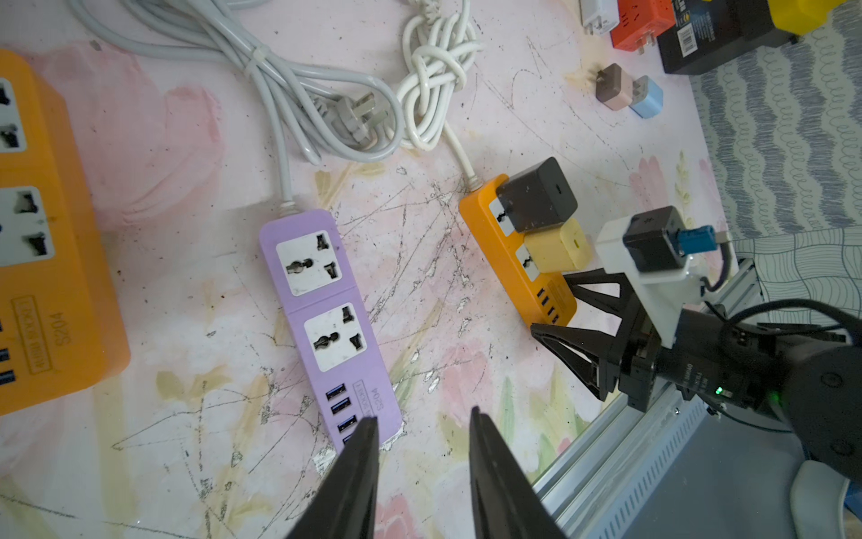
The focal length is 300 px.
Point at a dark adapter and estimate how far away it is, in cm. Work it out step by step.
Position in the image: (537, 197)
Edge pixels: (522, 172), (549, 226)
Span in pixels = sqrt((549 - 522)**2 + (226 - 172)**2) = 60 px
True span ~ 5.0 cm
Distance from the camera = focal length * true span / span in pixels = 300 * 5.0 / 60 = 25.0 cm
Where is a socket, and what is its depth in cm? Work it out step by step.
Position in the image: (321, 300)
Edge pixels: (296, 342), (367, 317)
Span in pixels = sqrt((367 - 296)**2 + (342 - 317)**2) = 75 px
True span ~ 4.8 cm
Distance from the camera = focal length * true span / span in pixels = 300 * 4.8 / 75 = 19.2 cm
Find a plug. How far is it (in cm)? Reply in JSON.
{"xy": [594, 21], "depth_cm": 42.6}
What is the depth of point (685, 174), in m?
0.54
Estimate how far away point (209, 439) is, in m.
0.19
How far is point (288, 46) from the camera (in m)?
0.23
